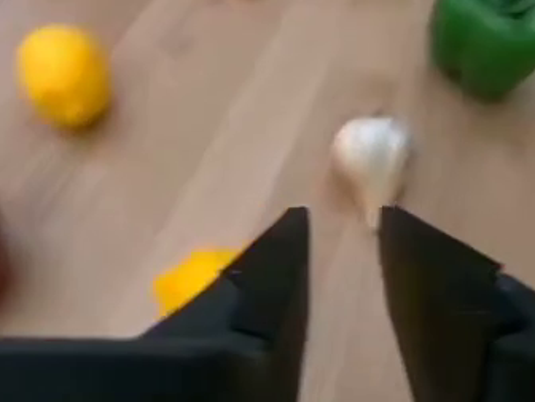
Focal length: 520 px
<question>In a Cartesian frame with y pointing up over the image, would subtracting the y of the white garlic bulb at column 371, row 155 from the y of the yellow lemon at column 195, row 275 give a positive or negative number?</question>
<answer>negative</answer>
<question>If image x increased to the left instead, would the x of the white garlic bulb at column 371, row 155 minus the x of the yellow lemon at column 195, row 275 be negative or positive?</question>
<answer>negative</answer>
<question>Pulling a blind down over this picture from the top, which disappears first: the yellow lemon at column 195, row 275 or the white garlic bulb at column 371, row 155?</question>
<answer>the white garlic bulb</answer>
